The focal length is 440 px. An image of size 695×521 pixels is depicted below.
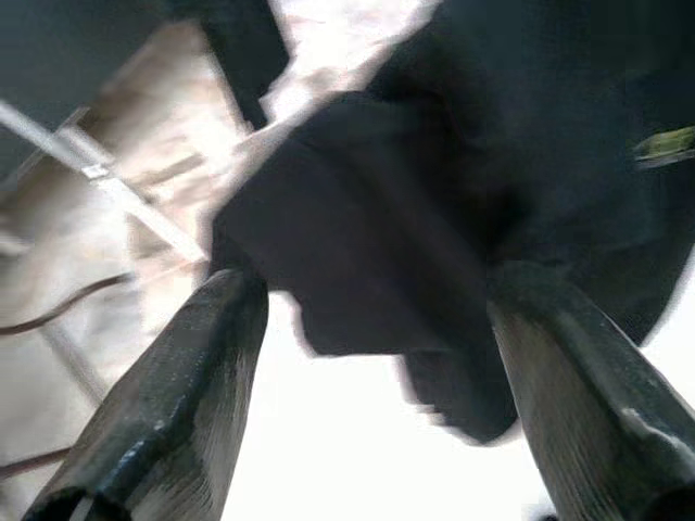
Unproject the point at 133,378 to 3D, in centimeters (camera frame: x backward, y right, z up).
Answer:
(-6.0, -3.0, -1.6)

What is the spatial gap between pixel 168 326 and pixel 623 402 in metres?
0.068

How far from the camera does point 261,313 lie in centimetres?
9.1

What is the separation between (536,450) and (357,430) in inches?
31.30

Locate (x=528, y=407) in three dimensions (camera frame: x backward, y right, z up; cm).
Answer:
(-8.1, 3.3, -2.7)

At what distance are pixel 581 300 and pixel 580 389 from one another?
0.017m

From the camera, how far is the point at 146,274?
1.092 meters

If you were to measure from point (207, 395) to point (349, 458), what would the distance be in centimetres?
82.6

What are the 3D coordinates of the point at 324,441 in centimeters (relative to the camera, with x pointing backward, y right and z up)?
(-82.9, -5.1, -34.0)

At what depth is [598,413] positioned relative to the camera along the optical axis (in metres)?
0.059

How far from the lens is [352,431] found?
0.824m

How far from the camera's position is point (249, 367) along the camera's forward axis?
81mm

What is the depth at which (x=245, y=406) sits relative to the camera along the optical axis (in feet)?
0.264

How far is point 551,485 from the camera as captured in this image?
7.5 cm

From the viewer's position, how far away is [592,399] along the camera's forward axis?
0.197ft

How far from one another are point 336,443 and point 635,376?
83.4 cm

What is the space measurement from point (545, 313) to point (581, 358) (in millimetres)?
12

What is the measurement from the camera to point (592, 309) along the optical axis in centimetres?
7.1
